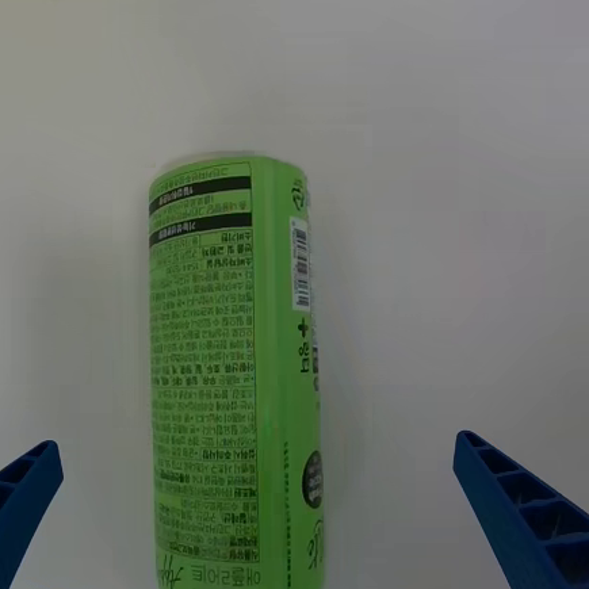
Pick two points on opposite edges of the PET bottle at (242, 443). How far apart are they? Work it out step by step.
True span ≈ 5.9 cm
Opposite edges: (153, 446), (319, 441)
Span in pixels = √((319 − 153)² + (446 − 441)²) = 166 px
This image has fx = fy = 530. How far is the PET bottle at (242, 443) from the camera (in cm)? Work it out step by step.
Distance = focal length × true span ÷ span in pixels = 530 × 5.9 ÷ 166 = 18.8 cm
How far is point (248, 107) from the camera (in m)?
0.246
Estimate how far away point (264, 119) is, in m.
0.245
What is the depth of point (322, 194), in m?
0.239
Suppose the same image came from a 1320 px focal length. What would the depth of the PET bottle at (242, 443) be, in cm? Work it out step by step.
Distance = focal length × true span ÷ span in pixels = 1320 × 5.9 ÷ 166 = 46.9 cm
